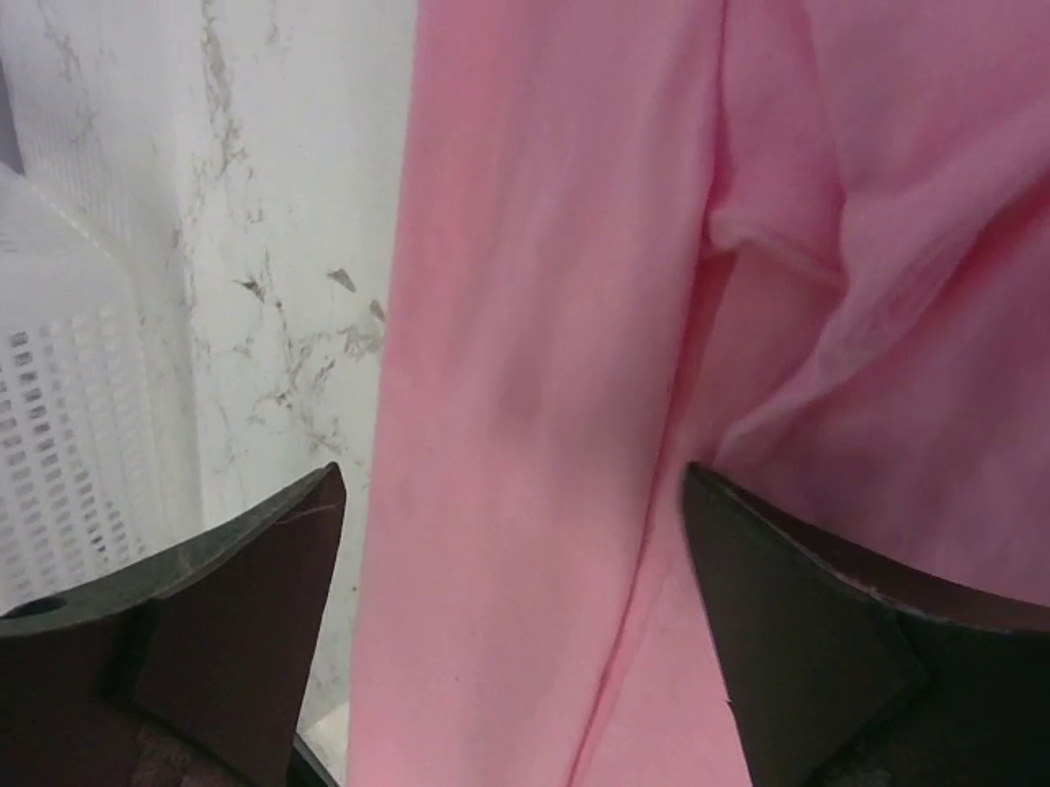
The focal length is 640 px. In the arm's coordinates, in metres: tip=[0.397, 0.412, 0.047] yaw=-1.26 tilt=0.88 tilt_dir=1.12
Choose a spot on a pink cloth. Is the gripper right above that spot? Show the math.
Pink cloth: at (734, 236)
Where the gripper would land: (569, 456)
Gap right in the image ~ 0.038 m
Gap up in the image ~ 0.056 m
Image right, in the arm's axes = (cos(yaw), sin(yaw)) = (cos(-1.26), sin(-1.26)) = (0.306, -0.952)
Image up, in the arm's axes = (-sin(yaw), cos(yaw)) = (0.952, 0.306)
Move = gap right * image right + gap up * image up = 0.038 * (0.306, -0.952) + 0.056 * (0.952, 0.306) = (0.065, -0.019) m
New position = tip + move = (0.397, 0.412) + (0.065, -0.019) = (0.462, 0.393) m
Distance to move = sqrt(0.065**2 + (-0.019)**2) = 0.068 m
Lined up (within 0.02 m)? 0.068 >= 0.02, so no
